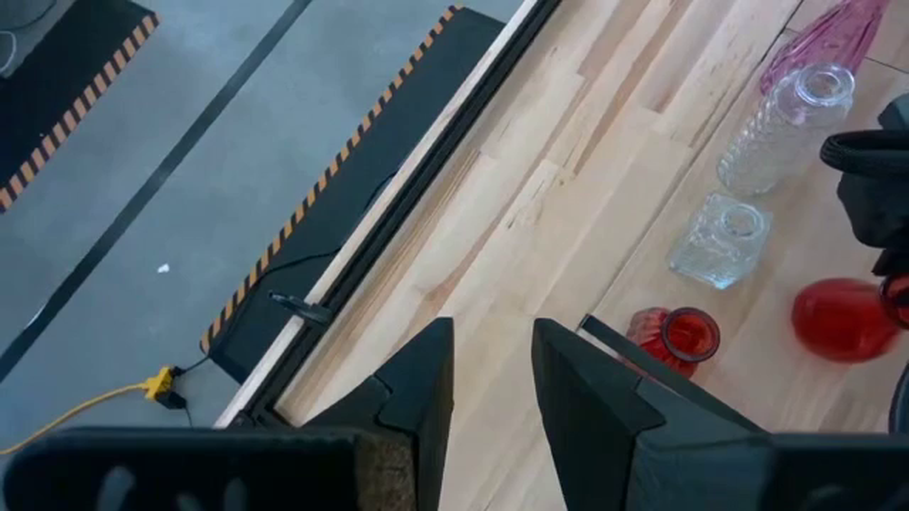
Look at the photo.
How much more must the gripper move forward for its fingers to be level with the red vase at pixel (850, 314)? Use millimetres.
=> ~214mm.
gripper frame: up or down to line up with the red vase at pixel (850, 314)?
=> Down.
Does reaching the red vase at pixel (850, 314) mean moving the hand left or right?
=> Right.
